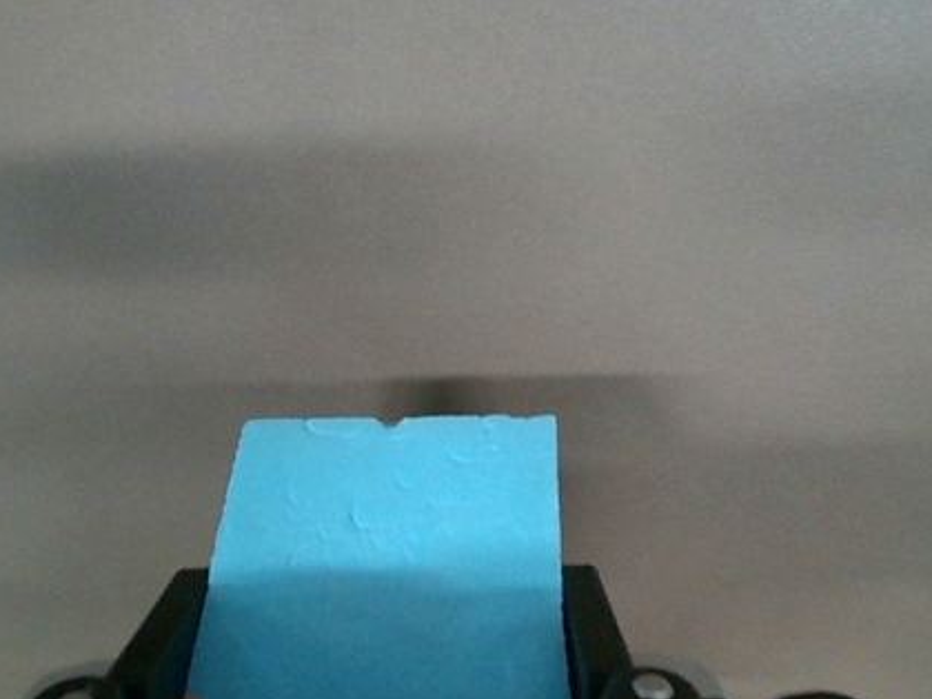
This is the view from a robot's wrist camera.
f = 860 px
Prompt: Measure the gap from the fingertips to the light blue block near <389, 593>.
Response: 0.027m

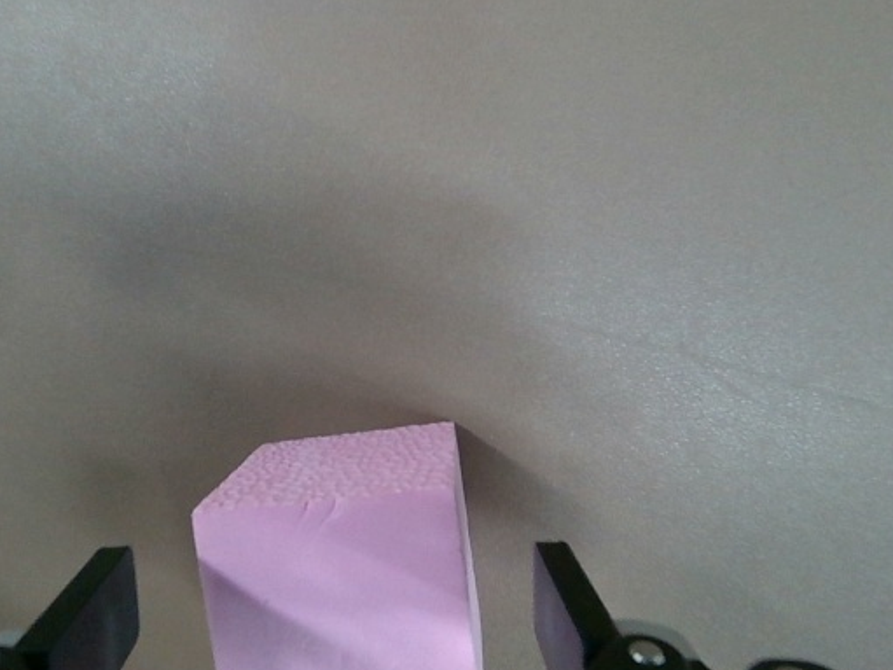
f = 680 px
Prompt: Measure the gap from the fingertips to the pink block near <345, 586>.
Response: 0.023m

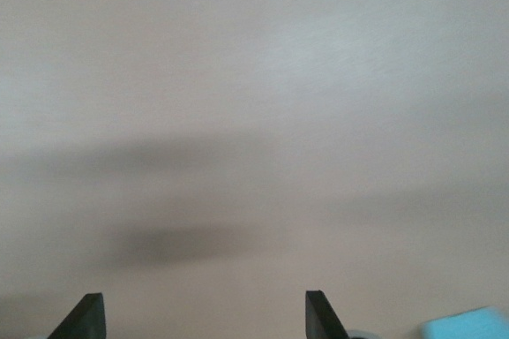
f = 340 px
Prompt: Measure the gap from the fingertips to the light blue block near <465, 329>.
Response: 0.301m

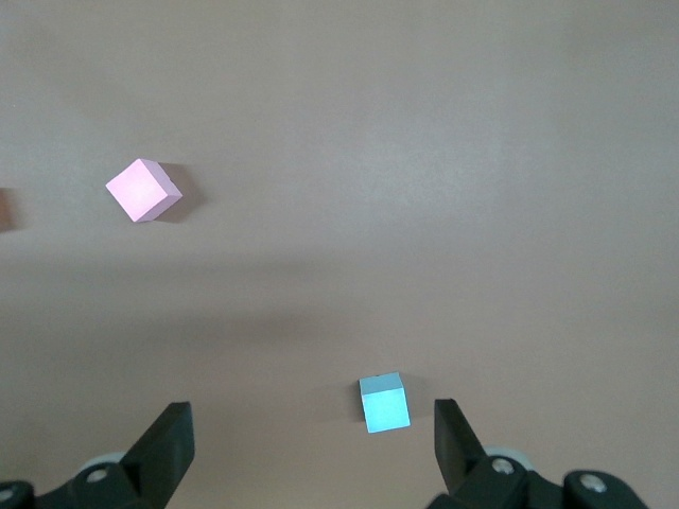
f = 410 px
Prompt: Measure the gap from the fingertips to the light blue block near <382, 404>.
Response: 0.448m

